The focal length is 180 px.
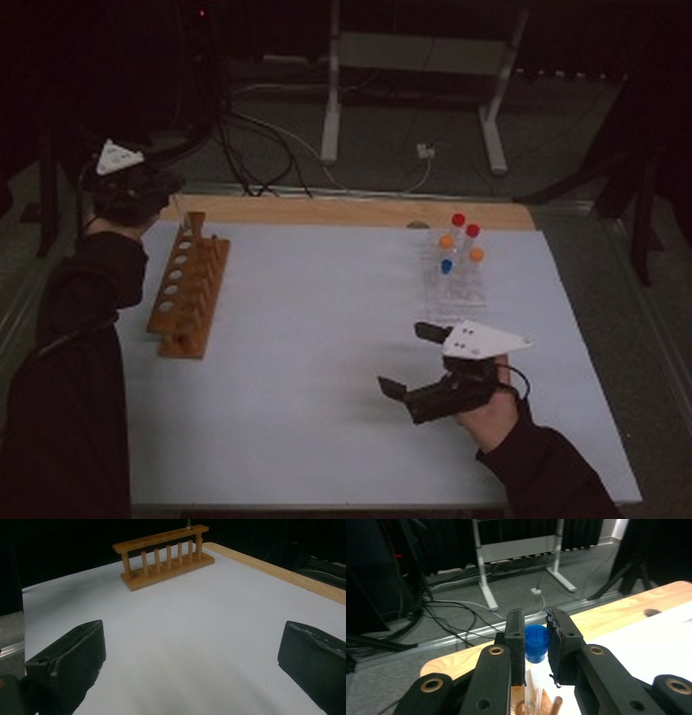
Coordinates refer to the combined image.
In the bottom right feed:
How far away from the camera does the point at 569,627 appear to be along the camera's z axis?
82 millimetres

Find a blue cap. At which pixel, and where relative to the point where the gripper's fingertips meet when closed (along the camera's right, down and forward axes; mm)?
(535, 643), offset (-1, 6, -24)

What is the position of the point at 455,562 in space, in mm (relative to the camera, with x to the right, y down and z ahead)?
(-684, -591, 1912)

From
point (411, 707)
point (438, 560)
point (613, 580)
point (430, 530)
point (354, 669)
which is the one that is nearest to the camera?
point (411, 707)

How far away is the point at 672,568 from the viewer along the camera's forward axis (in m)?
1.157

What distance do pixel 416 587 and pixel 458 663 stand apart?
4.114 ft

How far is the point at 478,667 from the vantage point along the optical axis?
62 millimetres

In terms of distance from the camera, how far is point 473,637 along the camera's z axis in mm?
1218

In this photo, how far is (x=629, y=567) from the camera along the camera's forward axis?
1.389 m

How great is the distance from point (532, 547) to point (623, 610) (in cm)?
133.9

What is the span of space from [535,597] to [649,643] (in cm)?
123.8

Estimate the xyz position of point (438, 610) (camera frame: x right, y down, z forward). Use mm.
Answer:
(-658, -53, 1447)

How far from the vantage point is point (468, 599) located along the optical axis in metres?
1.553

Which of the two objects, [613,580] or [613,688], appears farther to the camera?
[613,580]

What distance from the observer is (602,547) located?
8.035ft

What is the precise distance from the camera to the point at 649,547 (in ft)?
4.165

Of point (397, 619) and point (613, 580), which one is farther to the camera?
point (613, 580)

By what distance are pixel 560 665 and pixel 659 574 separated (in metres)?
1.589
